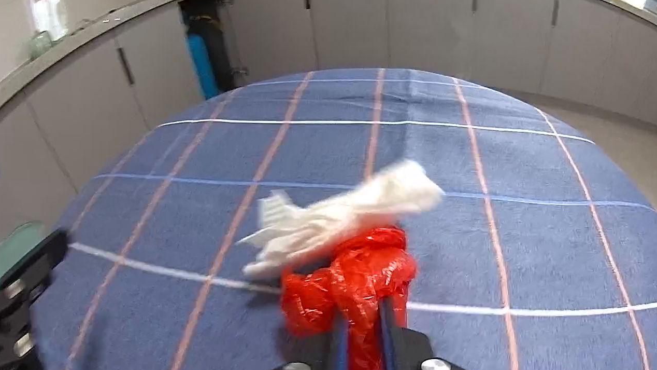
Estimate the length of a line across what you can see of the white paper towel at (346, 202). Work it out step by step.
Real span ≈ 9.9 cm
Opposite edges: (251, 244), (424, 169)
Span in pixels = √((424 − 251)² + (244 − 169)²) = 189 px
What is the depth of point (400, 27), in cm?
137.9
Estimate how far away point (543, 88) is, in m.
1.473
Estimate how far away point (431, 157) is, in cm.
25.8
